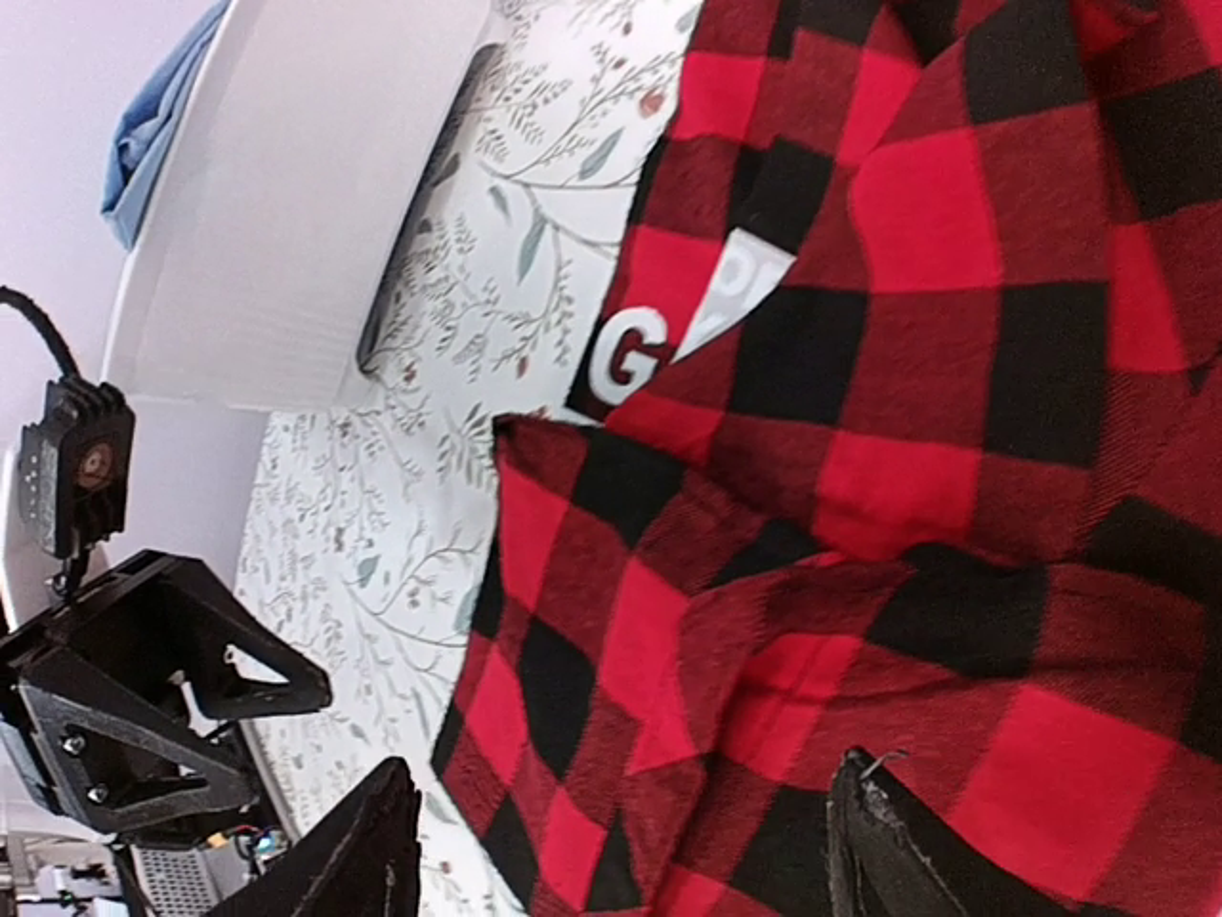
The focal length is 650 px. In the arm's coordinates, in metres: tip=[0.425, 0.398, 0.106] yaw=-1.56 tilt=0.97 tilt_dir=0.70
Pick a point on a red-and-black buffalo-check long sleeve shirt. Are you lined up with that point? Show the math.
Red-and-black buffalo-check long sleeve shirt: pixel (909, 516)
Going straight down, the gripper lands at: (811, 725)
Gap right in the image ~ 0.027 m
Gap up in the image ~ 0.047 m
Image right, in the arm's axes = (cos(yaw), sin(yaw)) = (cos(-1.56), sin(-1.56)) = (0.011, -1.000)
Image up, in the arm's axes = (-sin(yaw), cos(yaw)) = (1.000, 0.011)
Move = gap right * image right + gap up * image up = 0.027 * (0.011, -1.000) + 0.047 * (1.000, 0.011) = (0.047, -0.026) m
Goal = tip + move = (0.425, 0.398) + (0.047, -0.026) = (0.472, 0.372) m
Length of the move = sqrt(0.047**2 + (-0.026)**2) = 0.054 m
Lined up (within 0.02 m)? 0.054 >= 0.02, so no
